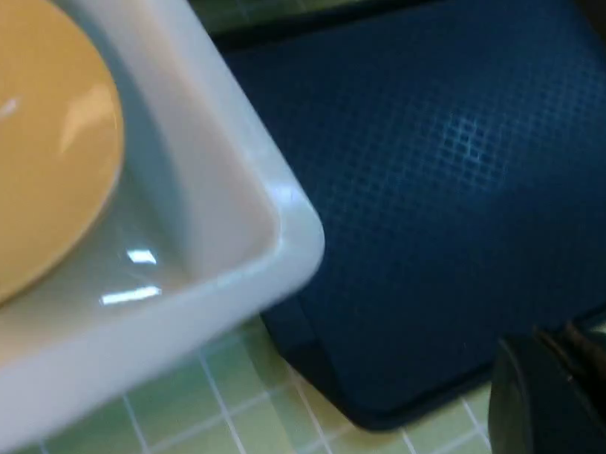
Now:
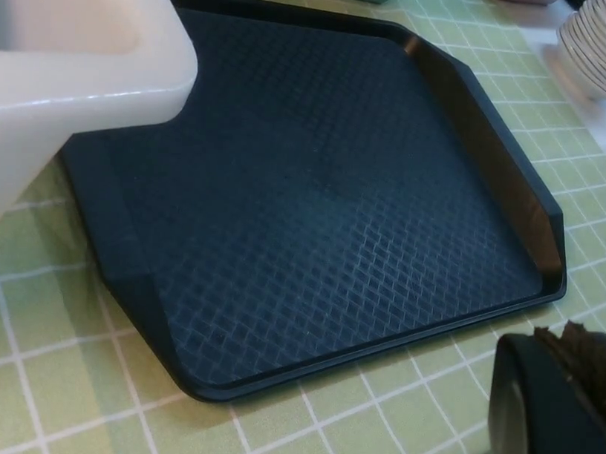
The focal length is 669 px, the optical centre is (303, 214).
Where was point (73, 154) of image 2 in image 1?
hidden
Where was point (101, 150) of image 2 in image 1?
hidden
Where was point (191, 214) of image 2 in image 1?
[345, 251]
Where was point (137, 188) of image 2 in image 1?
hidden
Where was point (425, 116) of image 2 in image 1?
[581, 64]
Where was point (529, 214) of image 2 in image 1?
out of view
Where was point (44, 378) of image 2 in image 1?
[248, 428]
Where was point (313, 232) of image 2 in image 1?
[462, 240]
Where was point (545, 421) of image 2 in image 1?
on the gripper
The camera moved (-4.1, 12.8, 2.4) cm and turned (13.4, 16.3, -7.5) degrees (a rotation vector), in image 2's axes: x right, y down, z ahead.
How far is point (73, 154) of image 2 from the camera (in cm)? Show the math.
Match in image 1: hidden, so can't triangulate
Depth: about 35.5 cm
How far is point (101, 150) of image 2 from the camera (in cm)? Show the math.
Match in image 1: hidden, so can't triangulate
Depth: about 36.9 cm
